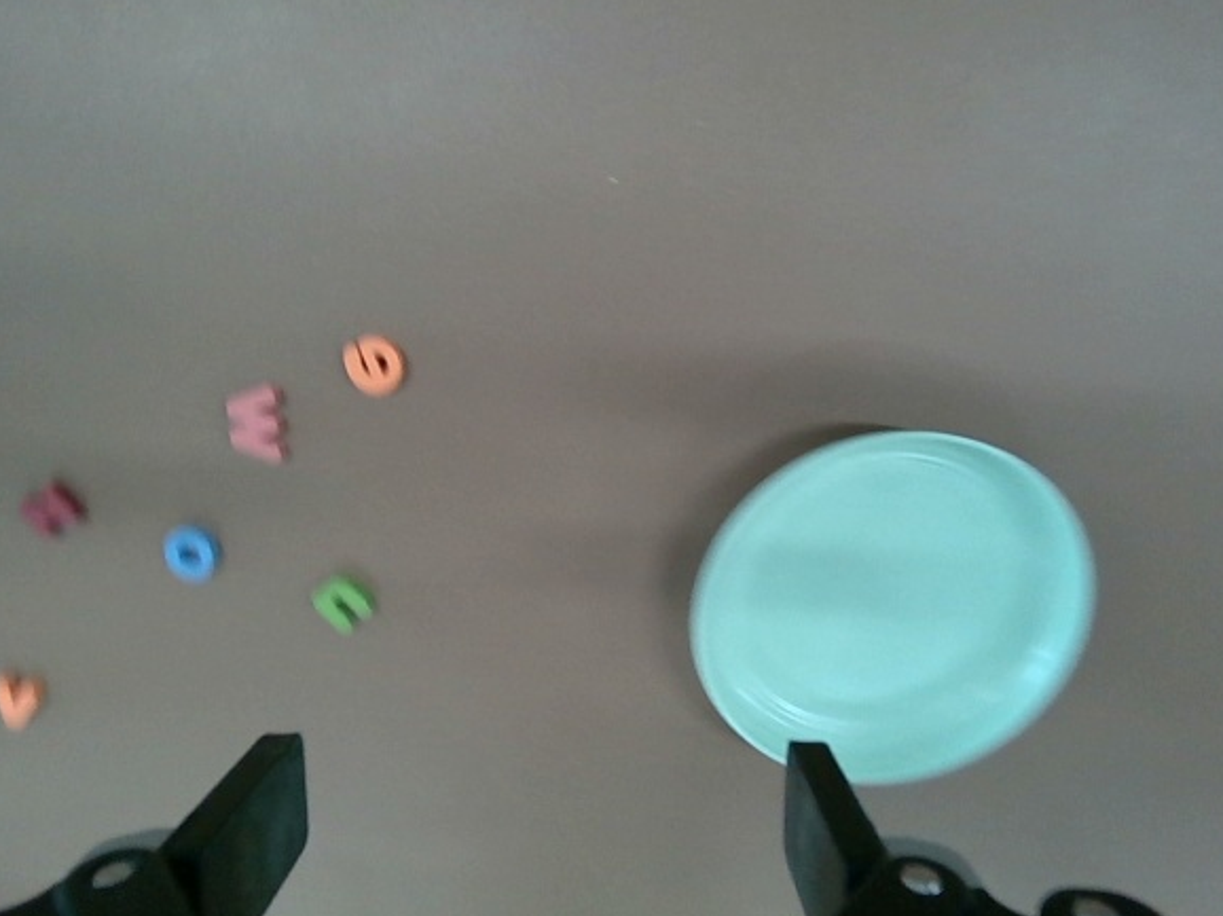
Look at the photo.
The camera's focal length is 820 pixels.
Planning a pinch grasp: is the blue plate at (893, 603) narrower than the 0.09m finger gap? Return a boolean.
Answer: false
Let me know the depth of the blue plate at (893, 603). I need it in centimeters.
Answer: about 43cm
